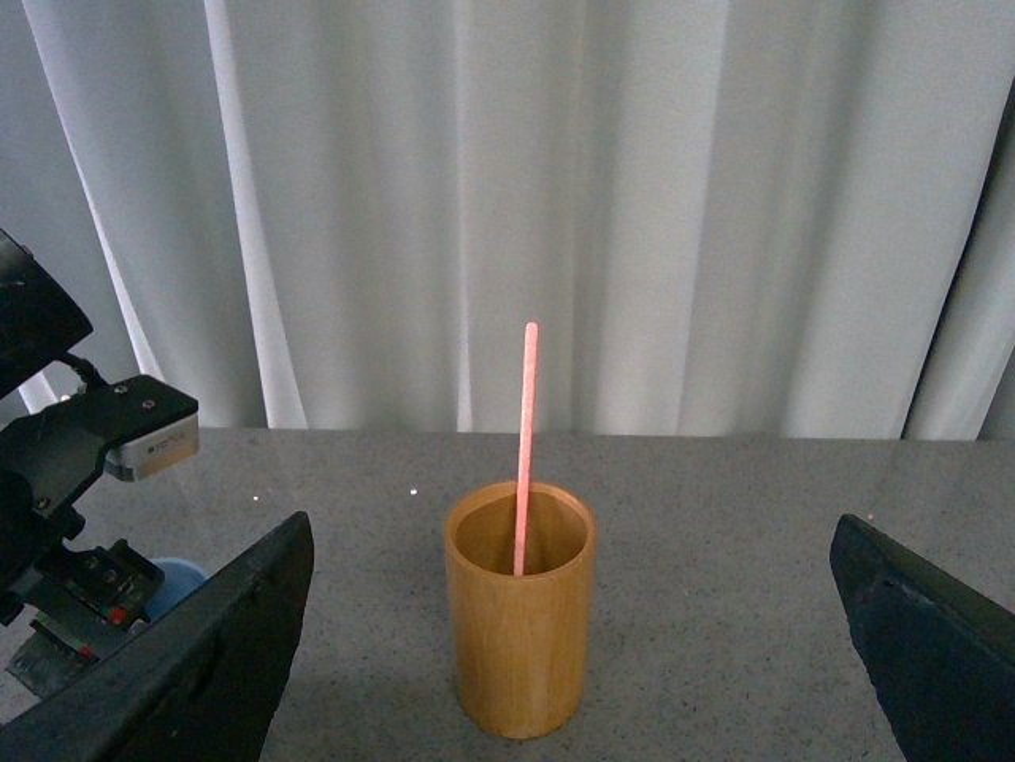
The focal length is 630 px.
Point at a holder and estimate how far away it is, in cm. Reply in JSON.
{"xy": [520, 627], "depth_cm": 31.7}
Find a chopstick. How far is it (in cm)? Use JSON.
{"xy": [524, 445], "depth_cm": 36.3}
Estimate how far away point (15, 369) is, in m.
0.217
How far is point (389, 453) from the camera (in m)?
0.625
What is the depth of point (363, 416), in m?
0.678
